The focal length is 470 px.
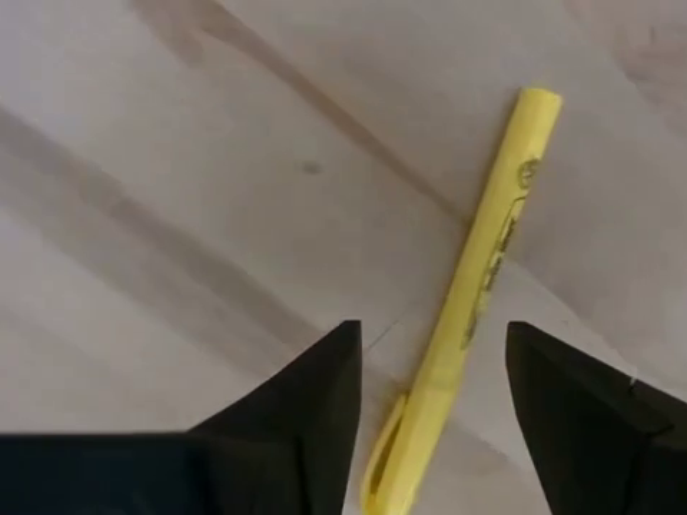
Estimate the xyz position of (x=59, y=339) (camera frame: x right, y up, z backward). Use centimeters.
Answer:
(-7.6, -2.2, -13.1)

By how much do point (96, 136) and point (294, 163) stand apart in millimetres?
45

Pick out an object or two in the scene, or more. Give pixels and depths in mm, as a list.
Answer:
- yellow pen (478, 292): 110 mm

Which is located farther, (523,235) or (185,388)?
(185,388)

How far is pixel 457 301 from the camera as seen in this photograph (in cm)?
11.2

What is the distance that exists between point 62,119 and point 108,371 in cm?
6.8

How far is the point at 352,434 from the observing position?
92 mm

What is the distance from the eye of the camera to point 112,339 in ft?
0.43

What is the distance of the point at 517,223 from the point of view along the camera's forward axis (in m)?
0.11

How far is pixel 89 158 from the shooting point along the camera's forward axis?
11.2 cm

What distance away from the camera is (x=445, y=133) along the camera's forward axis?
0.10 meters

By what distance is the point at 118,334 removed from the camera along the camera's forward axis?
0.13 metres

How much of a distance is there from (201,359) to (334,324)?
0.127 ft

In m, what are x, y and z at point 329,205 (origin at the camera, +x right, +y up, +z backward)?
(-0.003, 0.013, -0.113)

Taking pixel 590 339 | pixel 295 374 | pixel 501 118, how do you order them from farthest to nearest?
pixel 590 339 > pixel 501 118 > pixel 295 374

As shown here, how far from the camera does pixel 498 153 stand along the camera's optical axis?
10.3cm

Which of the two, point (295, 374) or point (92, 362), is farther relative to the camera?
point (92, 362)

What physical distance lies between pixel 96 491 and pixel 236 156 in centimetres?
8.4
